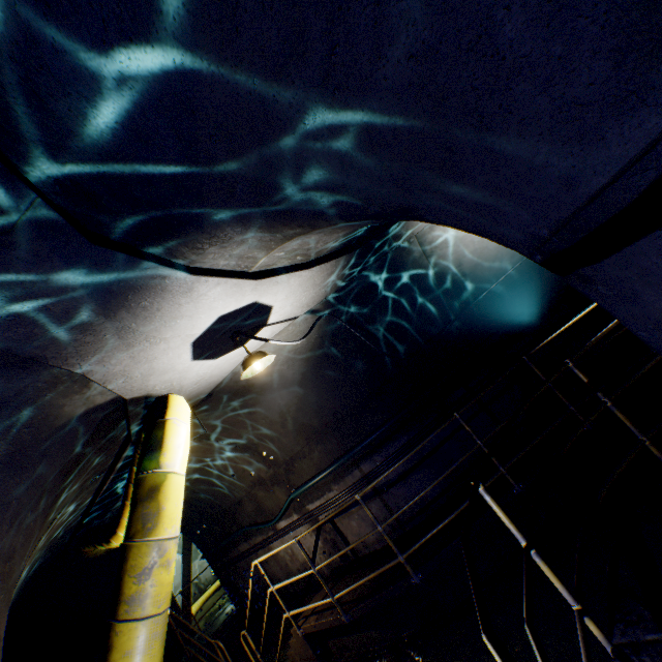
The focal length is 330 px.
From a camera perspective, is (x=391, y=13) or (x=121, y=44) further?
(x=121, y=44)

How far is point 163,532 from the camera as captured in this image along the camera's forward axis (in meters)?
2.73

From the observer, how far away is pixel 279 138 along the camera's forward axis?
5.04 ft

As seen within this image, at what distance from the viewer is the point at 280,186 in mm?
1905

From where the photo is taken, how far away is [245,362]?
3.70 m

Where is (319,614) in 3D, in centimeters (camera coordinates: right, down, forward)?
(-19, 462, 538)

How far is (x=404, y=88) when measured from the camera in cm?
121

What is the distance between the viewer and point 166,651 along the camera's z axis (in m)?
11.3

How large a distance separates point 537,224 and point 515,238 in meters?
0.21

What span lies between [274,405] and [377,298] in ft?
8.94

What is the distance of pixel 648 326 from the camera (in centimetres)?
151

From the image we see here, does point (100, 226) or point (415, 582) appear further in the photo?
point (415, 582)

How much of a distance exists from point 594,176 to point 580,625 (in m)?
2.66

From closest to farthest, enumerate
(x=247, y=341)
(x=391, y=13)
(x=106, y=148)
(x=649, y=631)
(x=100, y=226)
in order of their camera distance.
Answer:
(x=391, y=13), (x=106, y=148), (x=100, y=226), (x=649, y=631), (x=247, y=341)

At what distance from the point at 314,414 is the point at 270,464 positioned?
179 centimetres

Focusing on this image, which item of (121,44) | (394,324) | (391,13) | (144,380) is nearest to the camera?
(391,13)

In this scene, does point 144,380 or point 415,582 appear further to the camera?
point 415,582

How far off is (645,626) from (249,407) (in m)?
5.27

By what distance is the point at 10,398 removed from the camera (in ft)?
7.88

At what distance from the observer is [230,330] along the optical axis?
3.81 meters

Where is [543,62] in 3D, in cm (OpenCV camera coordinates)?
(64, -81, 100)

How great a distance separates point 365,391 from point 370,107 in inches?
210

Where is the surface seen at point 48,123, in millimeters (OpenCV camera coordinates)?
(-1134, -832, 1327)
